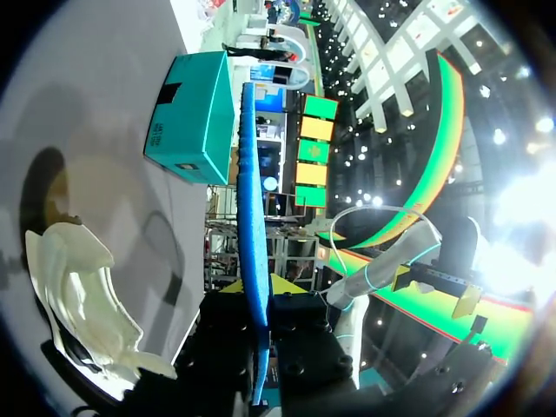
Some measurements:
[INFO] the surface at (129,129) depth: 0.25 m
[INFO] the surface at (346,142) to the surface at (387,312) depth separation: 2.59 m
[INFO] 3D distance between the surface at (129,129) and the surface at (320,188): 7.48 m
